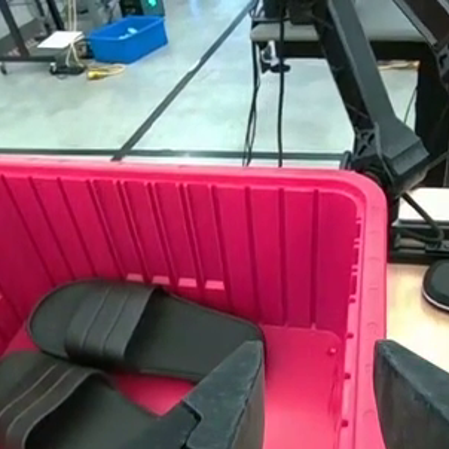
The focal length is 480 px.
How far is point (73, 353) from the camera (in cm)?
48.3
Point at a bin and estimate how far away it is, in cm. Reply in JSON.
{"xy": [259, 240], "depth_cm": 48.6}
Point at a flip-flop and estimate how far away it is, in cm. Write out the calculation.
Location: (110, 324)
Endpoints: (139, 372), (151, 285)
Apparent span = sqrt((151 - 139)^2 + (372 - 285)^2) = 88 px
Actual span: about 9.1 cm
Distance from the camera = focal length * actual span / apparent span = 480 * 9.1 / 88 = 49.6 cm
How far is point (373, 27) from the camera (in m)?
0.875
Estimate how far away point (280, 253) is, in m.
0.492
